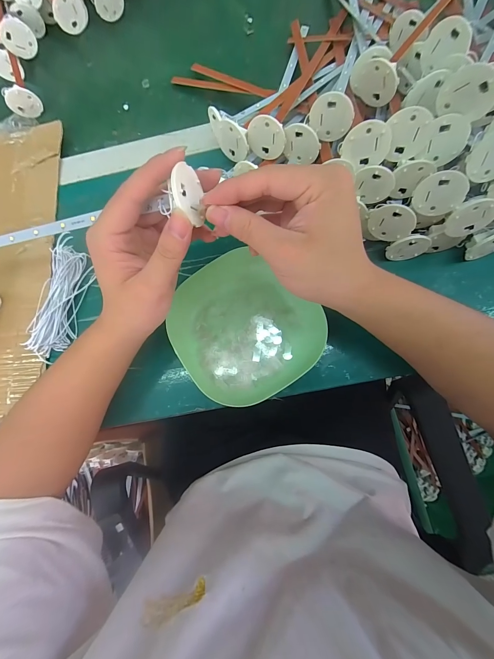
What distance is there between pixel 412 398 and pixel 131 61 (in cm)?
63.8

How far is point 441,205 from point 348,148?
0.095 meters

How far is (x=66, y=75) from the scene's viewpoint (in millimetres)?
407

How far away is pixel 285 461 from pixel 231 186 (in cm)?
36.2

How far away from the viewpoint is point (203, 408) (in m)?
0.287

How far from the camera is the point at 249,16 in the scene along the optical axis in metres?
0.386

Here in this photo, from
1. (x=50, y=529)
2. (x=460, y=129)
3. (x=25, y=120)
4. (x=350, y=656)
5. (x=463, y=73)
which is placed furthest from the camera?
(x=25, y=120)

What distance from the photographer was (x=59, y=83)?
40.6 cm

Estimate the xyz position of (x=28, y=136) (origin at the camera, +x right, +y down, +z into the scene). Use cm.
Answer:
(-29.0, -25.6, 36.9)

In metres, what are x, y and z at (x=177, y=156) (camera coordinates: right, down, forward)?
(-0.043, -0.107, 0.172)

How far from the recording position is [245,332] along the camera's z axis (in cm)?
29.6

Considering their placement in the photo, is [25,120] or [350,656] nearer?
[350,656]

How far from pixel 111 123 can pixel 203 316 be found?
0.307 m

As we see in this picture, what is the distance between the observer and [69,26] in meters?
0.375

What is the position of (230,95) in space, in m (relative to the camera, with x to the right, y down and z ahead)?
(-0.021, -0.297, 0.354)

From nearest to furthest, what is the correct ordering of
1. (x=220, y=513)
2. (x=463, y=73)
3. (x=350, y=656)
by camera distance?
(x=350, y=656) < (x=463, y=73) < (x=220, y=513)

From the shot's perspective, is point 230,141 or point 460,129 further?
point 230,141

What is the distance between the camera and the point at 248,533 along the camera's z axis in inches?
11.70

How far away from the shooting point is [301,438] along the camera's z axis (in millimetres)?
586

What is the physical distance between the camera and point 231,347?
29.2cm

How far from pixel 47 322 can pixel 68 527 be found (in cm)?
20.7

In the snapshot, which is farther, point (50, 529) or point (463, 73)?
point (50, 529)

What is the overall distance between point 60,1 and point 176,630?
2.200 ft
